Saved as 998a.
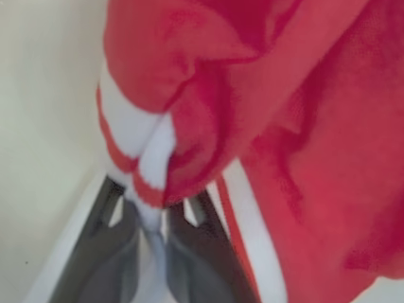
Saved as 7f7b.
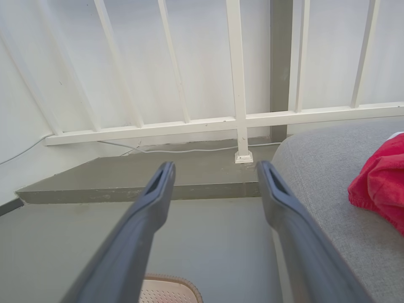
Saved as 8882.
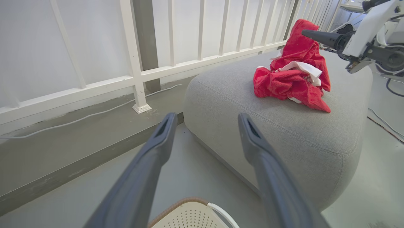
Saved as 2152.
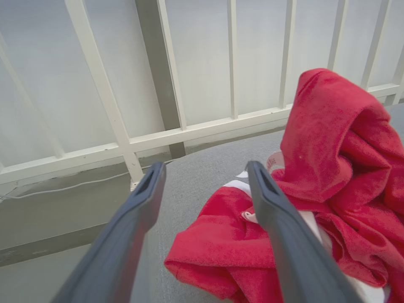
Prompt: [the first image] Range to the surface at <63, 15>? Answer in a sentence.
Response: The range from the camera to the surface at <63, 15> is 12.1 cm.

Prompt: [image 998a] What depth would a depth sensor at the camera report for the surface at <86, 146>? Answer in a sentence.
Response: Measured from the camera, the surface at <86, 146> is 13.5 cm away.

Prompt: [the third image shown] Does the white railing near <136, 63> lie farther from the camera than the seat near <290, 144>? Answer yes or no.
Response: yes

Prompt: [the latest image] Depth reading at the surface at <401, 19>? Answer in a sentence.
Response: The scene depth at the surface at <401, 19> is 71.3 cm.

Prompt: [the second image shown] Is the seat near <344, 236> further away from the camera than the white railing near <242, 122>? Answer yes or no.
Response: no

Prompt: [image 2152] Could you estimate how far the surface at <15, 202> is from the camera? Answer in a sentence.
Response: The picture puts the surface at <15, 202> at a depth of 67.6 cm.

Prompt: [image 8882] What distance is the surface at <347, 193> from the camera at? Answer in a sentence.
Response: The surface at <347, 193> sits 56.6 cm from the camera.

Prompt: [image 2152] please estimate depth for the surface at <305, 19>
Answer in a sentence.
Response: The surface at <305, 19> appears at a camera distance of 66.4 cm.

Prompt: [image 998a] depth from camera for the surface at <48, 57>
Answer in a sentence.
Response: The surface at <48, 57> has a depth from the camera of 12.4 cm.

